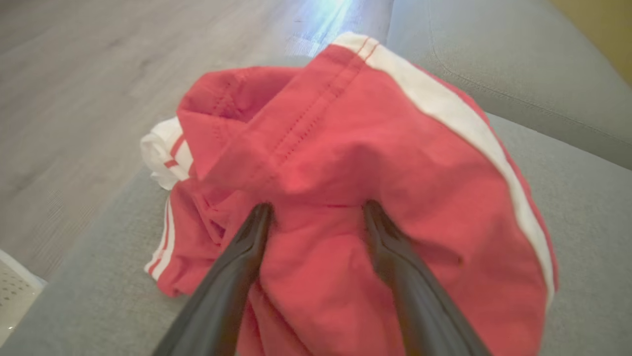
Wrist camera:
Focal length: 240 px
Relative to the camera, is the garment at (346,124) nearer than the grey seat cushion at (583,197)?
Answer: yep
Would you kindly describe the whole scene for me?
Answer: A crumpled piece of red fabric with white trim lies on a grey upholstered surface. Two dark gripper fingers reach in from the bottom of the view, and a greyish wood-look floor can be seen at the upper left. A patch of yellowish colour shows in the upper right corner.
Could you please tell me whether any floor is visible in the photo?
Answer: Yes, some of the floor is visible at the upper left.
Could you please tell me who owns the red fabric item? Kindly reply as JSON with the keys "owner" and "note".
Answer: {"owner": null, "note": "I'm sorry, but the photo does not show who owns the red fabric item, so I can't tell."}
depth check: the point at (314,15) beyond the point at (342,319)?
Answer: yep
